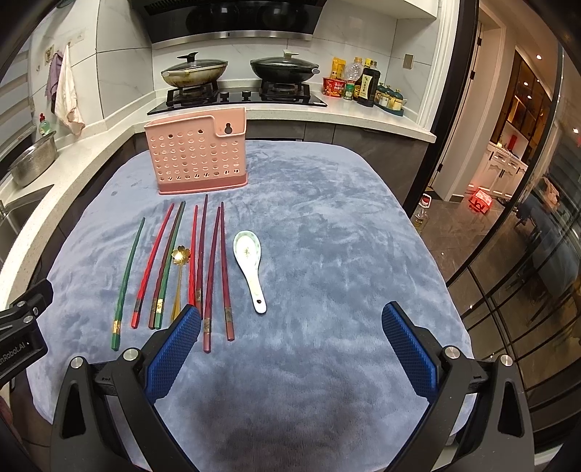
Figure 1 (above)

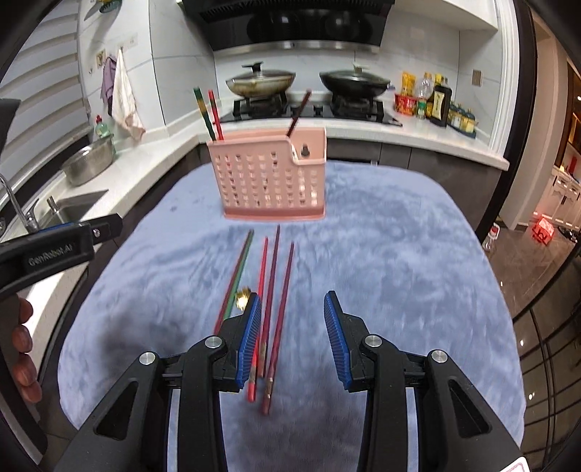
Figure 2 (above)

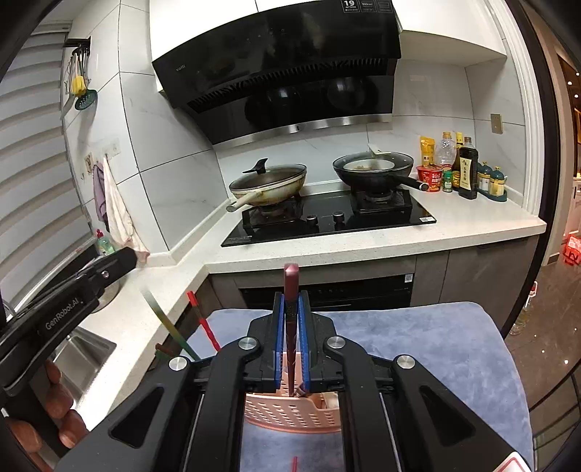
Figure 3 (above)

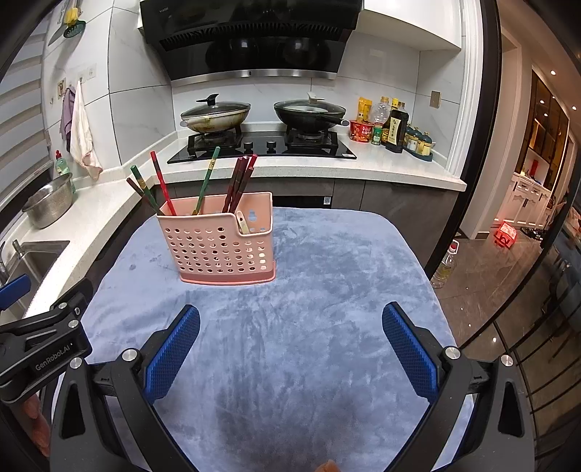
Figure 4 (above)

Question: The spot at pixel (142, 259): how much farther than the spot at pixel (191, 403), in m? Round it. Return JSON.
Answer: {"estimate_m": 0.21}

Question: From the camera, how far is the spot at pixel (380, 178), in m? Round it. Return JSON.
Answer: {"estimate_m": 0.76}

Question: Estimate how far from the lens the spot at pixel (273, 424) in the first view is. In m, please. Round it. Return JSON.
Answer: {"estimate_m": 0.16}

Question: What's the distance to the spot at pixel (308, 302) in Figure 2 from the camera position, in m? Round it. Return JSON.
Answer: {"estimate_m": 0.27}

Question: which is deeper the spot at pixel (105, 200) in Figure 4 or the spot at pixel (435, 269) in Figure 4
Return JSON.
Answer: {"estimate": "spot at pixel (435, 269) in Figure 4"}

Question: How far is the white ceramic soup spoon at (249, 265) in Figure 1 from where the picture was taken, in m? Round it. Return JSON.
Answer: {"estimate_m": 0.29}

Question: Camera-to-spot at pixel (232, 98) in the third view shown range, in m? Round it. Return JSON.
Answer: {"estimate_m": 0.78}

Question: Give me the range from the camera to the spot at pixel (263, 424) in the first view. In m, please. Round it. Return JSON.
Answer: {"estimate_m": 0.16}

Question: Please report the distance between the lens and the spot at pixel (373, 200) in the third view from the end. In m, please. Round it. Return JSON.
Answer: {"estimate_m": 0.41}

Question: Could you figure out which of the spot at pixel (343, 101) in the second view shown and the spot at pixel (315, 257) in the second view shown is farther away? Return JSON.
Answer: {"estimate": "spot at pixel (343, 101) in the second view shown"}

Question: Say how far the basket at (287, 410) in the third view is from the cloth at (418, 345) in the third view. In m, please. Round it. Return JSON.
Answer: {"estimate_m": 0.27}

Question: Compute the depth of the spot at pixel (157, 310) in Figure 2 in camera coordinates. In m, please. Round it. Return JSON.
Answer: {"estimate_m": 0.26}

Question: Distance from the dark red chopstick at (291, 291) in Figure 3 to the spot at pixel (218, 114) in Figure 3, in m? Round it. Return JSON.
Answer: {"estimate_m": 1.01}

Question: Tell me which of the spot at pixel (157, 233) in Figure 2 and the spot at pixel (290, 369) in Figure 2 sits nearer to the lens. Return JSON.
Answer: {"estimate": "spot at pixel (290, 369) in Figure 2"}

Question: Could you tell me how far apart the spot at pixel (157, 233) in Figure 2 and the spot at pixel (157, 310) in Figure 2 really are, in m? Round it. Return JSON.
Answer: {"estimate_m": 0.19}

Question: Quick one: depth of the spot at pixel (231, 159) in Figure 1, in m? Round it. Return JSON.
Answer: {"estimate_m": 0.37}

